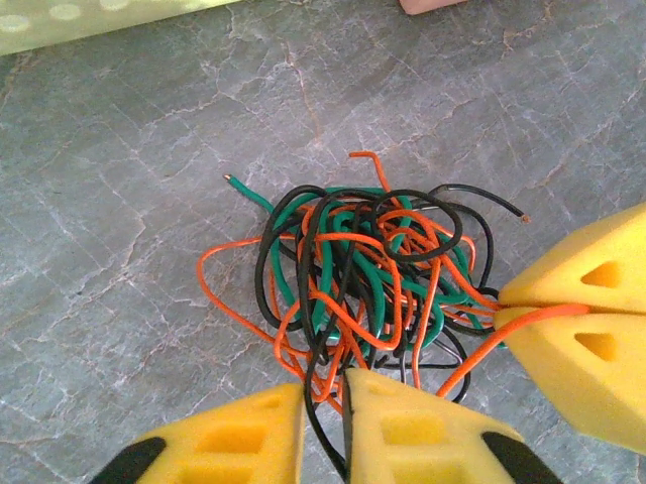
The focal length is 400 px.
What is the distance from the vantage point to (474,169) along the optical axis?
187 mm

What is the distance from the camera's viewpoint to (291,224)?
152 mm

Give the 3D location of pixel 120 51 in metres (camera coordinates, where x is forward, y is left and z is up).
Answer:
(0.145, 0.073, 0.070)

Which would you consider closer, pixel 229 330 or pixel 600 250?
pixel 600 250

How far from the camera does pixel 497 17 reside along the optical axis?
19.0 cm

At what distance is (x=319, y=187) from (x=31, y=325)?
117 mm

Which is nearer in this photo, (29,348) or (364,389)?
(364,389)

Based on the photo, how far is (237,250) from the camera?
0.516 ft

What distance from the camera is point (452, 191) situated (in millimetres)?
184

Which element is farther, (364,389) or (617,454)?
(617,454)

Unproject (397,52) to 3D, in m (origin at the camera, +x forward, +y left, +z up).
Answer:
(0.176, -0.035, 0.085)

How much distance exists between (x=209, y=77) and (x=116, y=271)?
8.2 cm

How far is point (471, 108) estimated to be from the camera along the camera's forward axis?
0.186m

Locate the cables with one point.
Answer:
(368, 267)

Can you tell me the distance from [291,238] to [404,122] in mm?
74

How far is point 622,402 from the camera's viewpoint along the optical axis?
0.219 ft

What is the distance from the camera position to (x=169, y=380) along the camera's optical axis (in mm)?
150

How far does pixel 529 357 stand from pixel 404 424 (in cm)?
3.7
